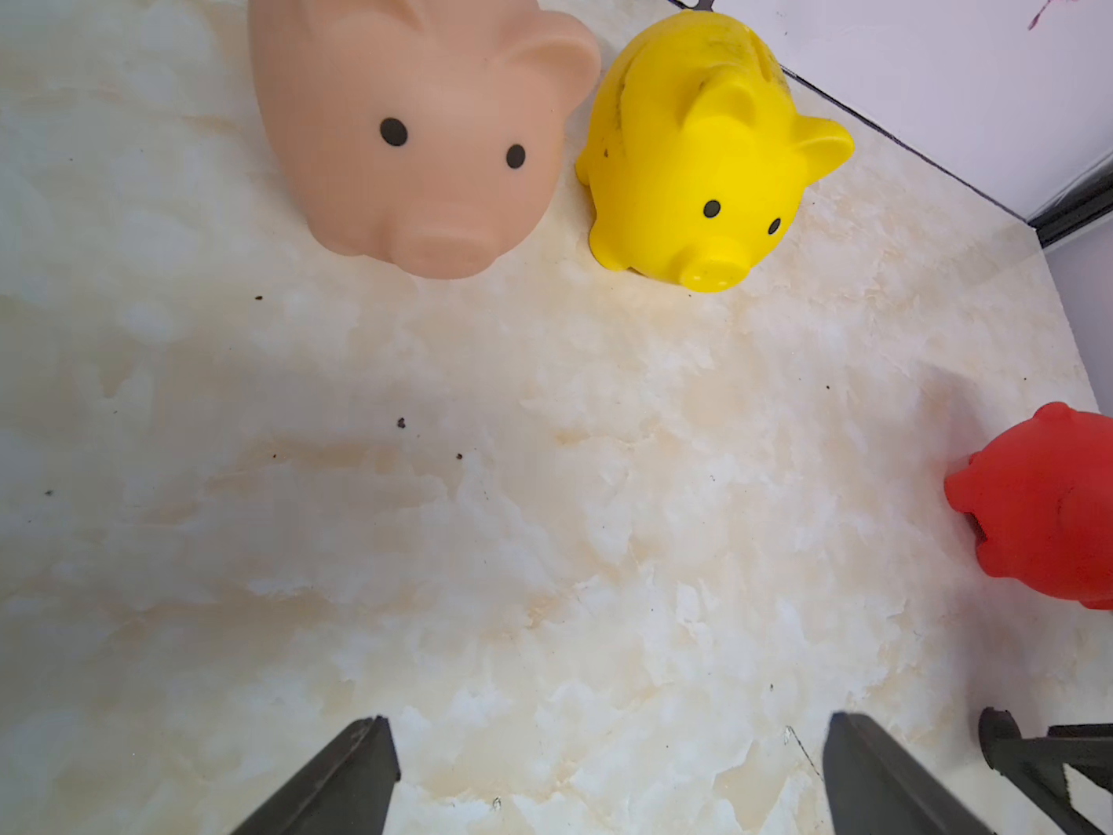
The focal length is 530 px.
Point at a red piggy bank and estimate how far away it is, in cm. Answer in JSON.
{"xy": [1067, 492], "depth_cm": 30.0}
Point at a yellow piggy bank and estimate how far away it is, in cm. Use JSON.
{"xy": [702, 158], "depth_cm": 21.5}
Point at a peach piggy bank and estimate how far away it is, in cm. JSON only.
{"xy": [419, 100], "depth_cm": 14.8}
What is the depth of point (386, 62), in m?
0.14
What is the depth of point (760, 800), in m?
0.24
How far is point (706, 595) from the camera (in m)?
0.26
